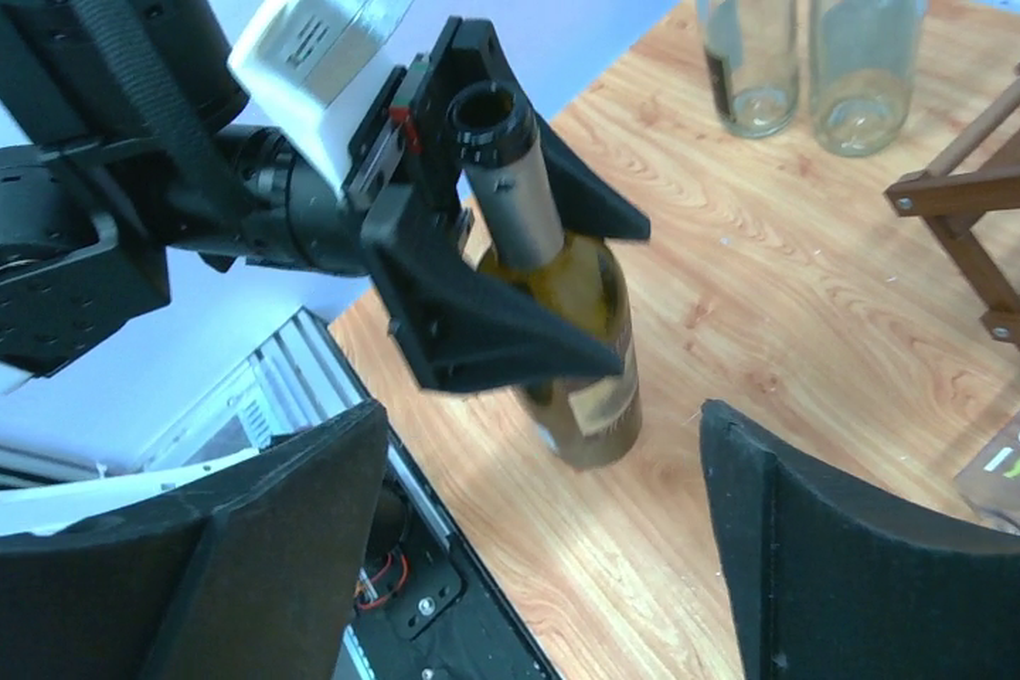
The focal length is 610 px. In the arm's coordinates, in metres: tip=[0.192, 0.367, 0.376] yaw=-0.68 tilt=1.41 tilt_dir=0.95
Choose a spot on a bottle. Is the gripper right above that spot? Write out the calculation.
Bottle: pixel (557, 262)
Going straight down, the gripper lands at: (728, 602)
Gap right in the picture ≈ -0.021 m
Gap up in the picture ≈ 0.099 m
Picture right, in the arm's axes = (cos(yaw), sin(yaw)) = (cos(-0.68), sin(-0.68)) = (0.778, -0.629)
Picture up, in the arm's axes = (-sin(yaw), cos(yaw)) = (0.629, 0.778)
Move = gap right × picture right + gap up × picture up = -0.021 × (0.778, -0.629) + 0.099 × (0.629, 0.778) = (0.046, 0.090) m
Target = tip + move = (0.192, 0.367) + (0.046, 0.090) = (0.238, 0.457) m
Length of the move = √(0.046² + 0.090²) = 0.101 m
Lined up (within 0.02 m)? 0.101 ≥ 0.02, so no
